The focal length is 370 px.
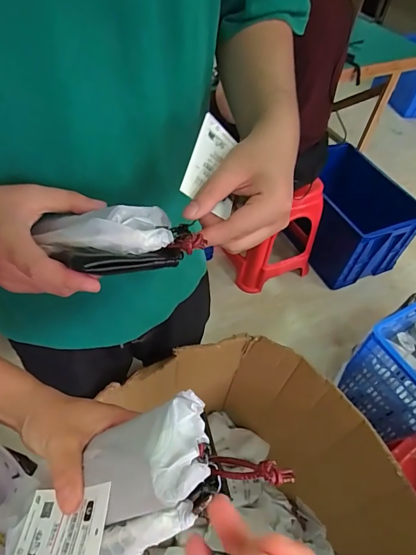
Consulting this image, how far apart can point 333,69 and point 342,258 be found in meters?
0.751

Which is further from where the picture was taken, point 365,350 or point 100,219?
point 365,350

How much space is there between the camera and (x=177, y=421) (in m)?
0.241

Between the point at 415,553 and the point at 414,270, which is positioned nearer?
the point at 415,553

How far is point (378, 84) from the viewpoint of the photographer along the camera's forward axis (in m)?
1.987

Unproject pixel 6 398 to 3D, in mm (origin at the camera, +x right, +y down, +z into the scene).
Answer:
(-171, 103, 311)

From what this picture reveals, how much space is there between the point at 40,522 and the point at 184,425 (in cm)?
12.8

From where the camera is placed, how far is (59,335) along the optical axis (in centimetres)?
55.7

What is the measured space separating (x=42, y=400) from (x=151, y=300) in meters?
0.267

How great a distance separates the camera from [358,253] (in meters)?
1.585

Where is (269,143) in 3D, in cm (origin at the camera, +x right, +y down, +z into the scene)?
(5.3, -11.3, 32.2)

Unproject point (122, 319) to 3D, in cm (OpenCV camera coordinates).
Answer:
(-12.8, 6.5, 55.8)

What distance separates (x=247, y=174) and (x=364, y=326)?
1492 mm

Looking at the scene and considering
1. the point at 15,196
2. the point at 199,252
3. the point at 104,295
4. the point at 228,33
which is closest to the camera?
the point at 15,196

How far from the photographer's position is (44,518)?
255 mm

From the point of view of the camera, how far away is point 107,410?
0.307m

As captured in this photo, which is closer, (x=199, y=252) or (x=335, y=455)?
(x=199, y=252)

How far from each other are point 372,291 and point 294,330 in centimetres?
52.2

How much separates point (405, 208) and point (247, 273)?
789 mm

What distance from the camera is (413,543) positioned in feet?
2.080

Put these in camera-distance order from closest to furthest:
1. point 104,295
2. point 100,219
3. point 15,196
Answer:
1. point 100,219
2. point 15,196
3. point 104,295

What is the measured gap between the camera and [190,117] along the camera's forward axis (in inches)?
17.74

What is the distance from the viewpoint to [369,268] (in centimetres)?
175.1
